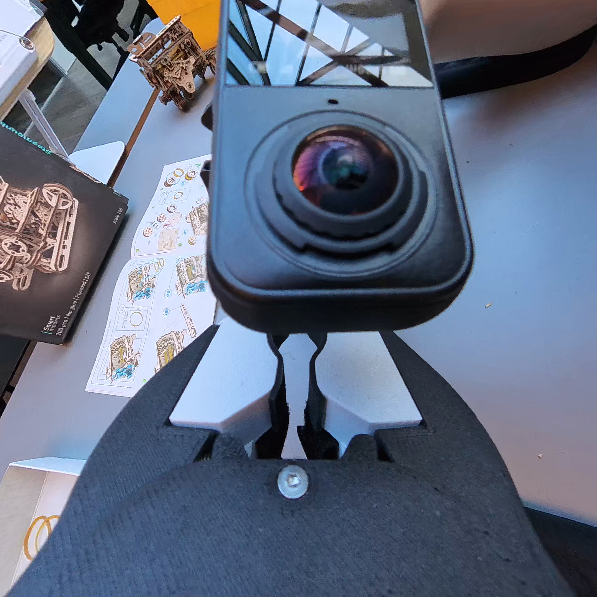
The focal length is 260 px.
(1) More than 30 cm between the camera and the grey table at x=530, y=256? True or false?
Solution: false
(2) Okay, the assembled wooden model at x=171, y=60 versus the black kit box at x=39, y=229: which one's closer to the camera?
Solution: the black kit box
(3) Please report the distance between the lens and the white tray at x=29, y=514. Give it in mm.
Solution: 235 mm
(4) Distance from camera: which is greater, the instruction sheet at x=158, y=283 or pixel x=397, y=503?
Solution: the instruction sheet at x=158, y=283
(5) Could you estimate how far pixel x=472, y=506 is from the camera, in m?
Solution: 0.050 m
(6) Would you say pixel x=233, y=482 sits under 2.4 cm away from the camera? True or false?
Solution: false
